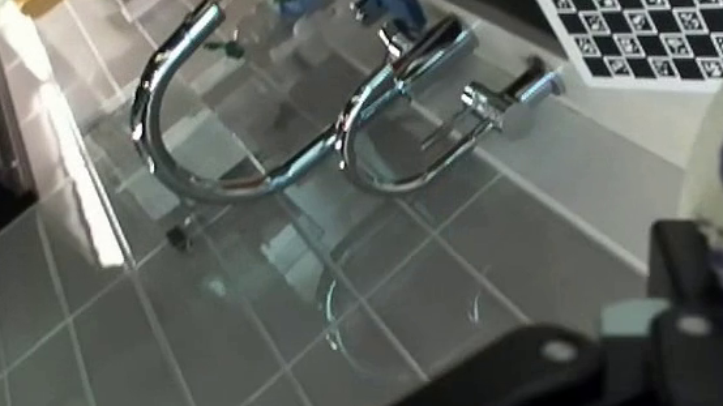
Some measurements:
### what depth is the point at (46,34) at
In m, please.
2.567

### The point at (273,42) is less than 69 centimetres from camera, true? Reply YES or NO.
NO

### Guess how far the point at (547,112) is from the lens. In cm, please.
105.3

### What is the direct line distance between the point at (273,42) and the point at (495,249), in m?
0.692

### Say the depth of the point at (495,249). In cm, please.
97.7

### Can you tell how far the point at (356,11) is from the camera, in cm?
139.8

